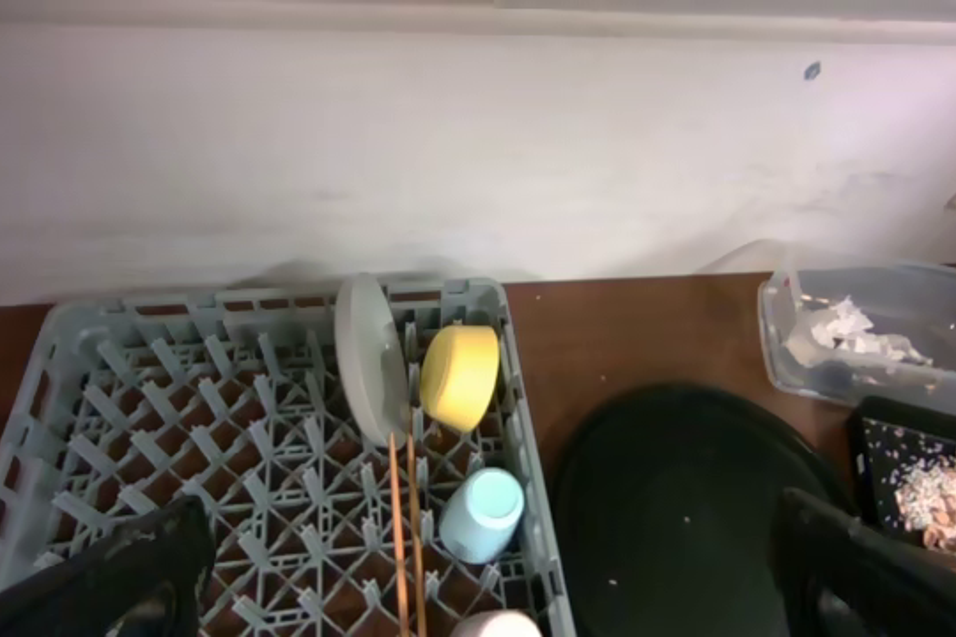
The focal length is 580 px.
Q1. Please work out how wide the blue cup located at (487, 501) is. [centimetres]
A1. Close to 7.1 cm.

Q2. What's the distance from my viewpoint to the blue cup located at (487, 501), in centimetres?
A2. Approximately 52.1 cm.

